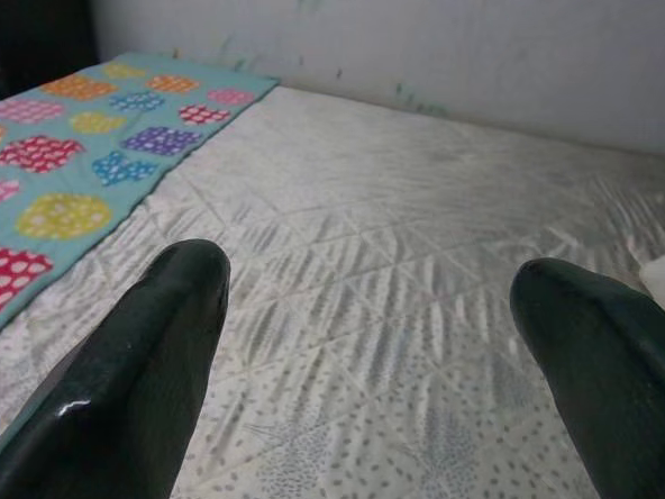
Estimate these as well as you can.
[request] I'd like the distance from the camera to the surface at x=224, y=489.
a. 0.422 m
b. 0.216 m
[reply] a.
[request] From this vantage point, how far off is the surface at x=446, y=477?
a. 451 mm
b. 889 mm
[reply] a.
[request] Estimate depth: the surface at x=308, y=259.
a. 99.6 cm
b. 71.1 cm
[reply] b.
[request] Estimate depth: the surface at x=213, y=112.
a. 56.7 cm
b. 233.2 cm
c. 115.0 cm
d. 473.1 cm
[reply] c.
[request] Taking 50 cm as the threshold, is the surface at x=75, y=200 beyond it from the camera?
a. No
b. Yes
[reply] b.
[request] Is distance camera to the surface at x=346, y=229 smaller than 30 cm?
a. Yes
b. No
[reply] b.
